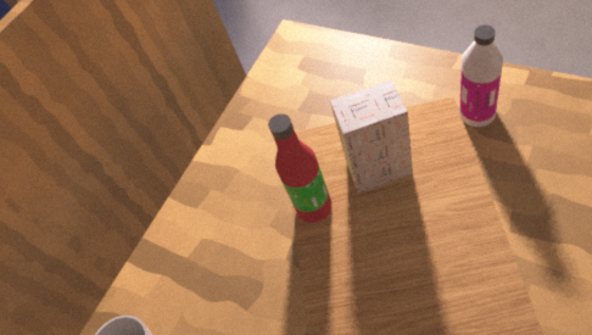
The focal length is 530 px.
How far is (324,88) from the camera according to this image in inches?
39.89

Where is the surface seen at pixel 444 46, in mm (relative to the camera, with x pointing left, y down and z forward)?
(-607, -494, 2106)

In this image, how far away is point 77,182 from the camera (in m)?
1.021

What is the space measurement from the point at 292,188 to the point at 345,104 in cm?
14.3

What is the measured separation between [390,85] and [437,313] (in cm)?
33.1

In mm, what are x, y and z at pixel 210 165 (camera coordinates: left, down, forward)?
(149, -6, 976)

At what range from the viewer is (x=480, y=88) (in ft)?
2.641

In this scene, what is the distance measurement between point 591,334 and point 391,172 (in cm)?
36.2

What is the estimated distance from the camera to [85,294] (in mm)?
1125

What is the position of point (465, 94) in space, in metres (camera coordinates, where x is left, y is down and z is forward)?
(-0.277, -0.119, 0.838)

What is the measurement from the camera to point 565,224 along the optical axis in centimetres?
76.7

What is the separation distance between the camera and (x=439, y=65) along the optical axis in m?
0.982

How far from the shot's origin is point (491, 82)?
79.4 cm

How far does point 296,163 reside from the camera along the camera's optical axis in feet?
2.416

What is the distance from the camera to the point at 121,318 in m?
0.772
